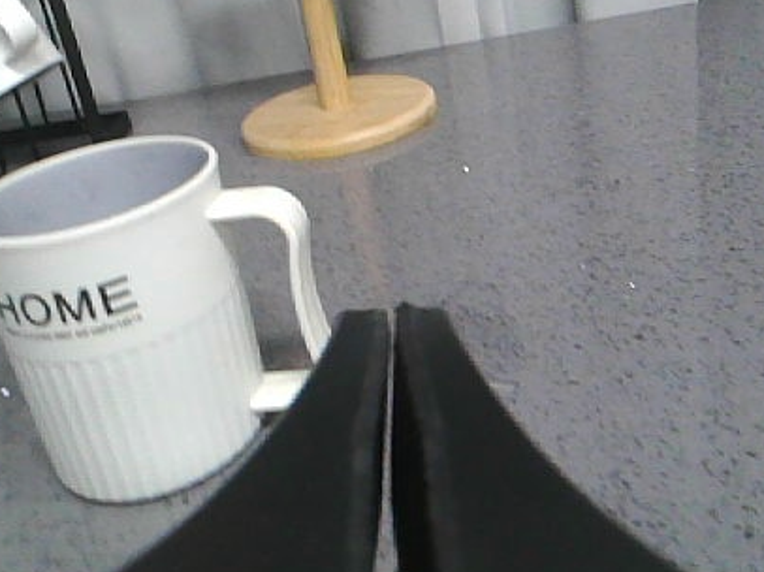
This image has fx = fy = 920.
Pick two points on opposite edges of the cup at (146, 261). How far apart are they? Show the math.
True size ≈ 12.0 cm
Edge pixels: (99, 145), (228, 459)
Apparent size = √((228 - 99)² + (459 - 145)²) = 339 px
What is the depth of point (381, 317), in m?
0.114
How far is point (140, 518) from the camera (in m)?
0.296
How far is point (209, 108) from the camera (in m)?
0.723
